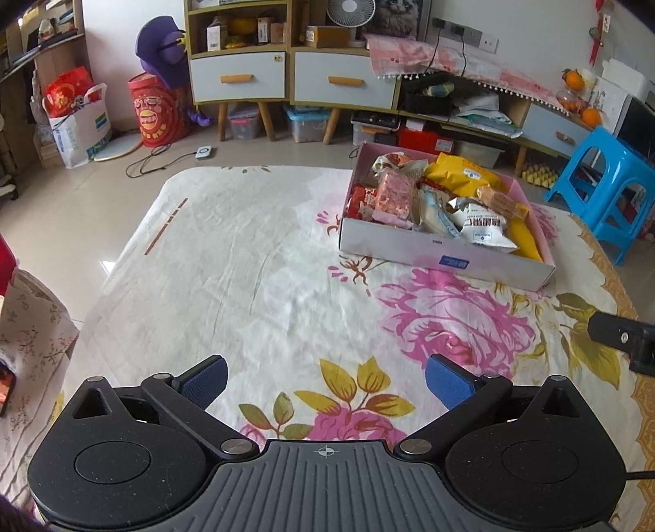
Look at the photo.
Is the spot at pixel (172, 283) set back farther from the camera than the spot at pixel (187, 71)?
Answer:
No
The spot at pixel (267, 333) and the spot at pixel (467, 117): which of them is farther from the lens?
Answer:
The spot at pixel (467, 117)
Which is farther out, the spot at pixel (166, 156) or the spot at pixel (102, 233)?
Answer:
The spot at pixel (166, 156)
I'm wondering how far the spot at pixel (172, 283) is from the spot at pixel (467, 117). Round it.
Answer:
45 inches
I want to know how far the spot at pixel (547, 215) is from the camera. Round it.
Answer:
17 inches
